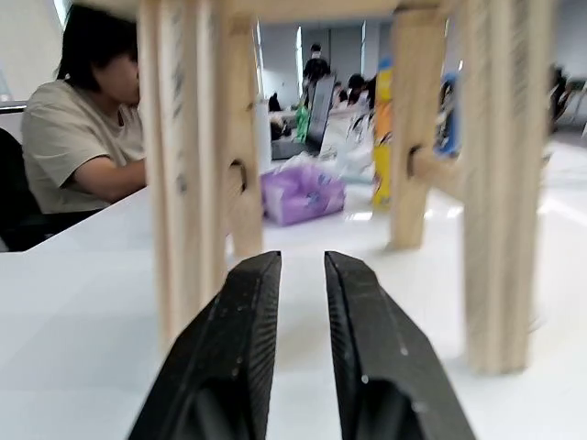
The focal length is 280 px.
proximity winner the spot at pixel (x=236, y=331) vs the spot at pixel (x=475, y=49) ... The spot at pixel (x=236, y=331)
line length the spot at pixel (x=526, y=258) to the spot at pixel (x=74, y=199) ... 39 in
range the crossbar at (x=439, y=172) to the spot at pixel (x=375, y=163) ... 10 in
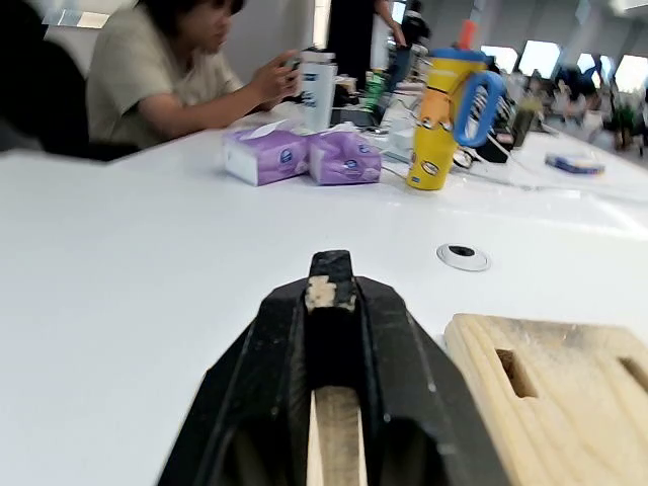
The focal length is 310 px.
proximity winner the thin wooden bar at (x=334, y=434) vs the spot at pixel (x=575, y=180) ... The thin wooden bar at (x=334, y=434)
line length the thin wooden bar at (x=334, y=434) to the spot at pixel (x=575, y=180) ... 27 in
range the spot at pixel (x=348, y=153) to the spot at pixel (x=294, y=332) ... 19 in
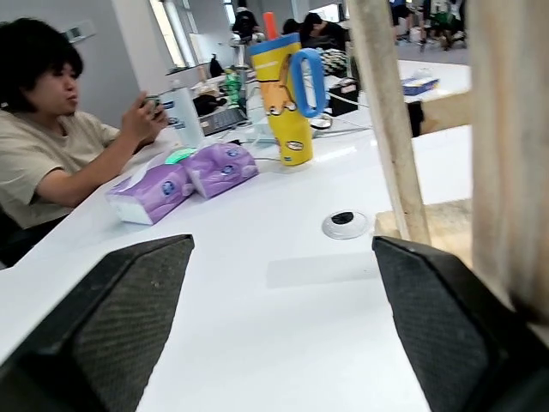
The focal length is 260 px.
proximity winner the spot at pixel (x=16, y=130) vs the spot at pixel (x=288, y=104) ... The spot at pixel (x=288, y=104)
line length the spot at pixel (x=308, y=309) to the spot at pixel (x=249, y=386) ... 3 in
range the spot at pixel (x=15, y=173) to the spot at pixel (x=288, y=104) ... 31 in
